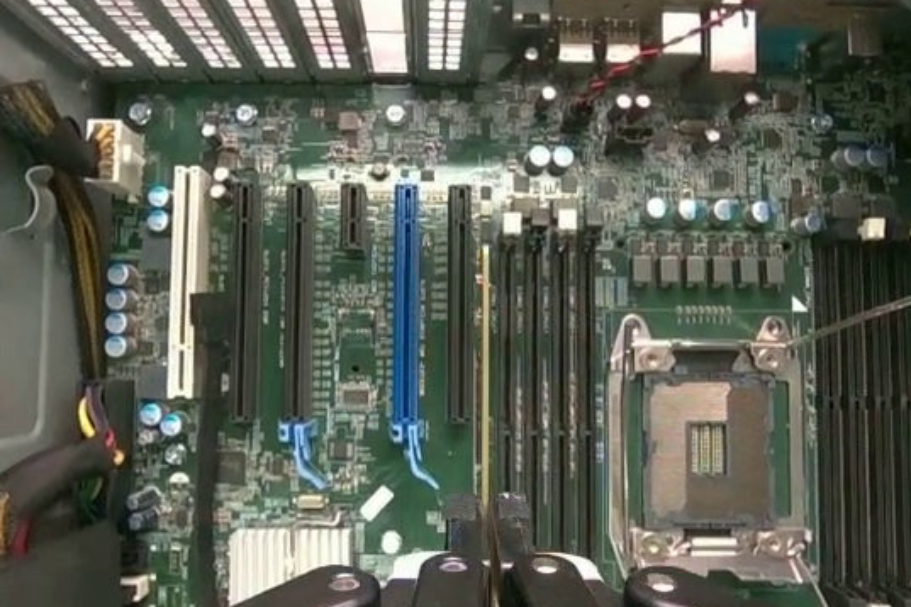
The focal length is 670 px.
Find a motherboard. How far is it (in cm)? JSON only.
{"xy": [536, 292], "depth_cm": 25.6}
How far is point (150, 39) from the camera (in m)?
0.228
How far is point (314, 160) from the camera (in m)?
0.261
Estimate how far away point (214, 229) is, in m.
0.258
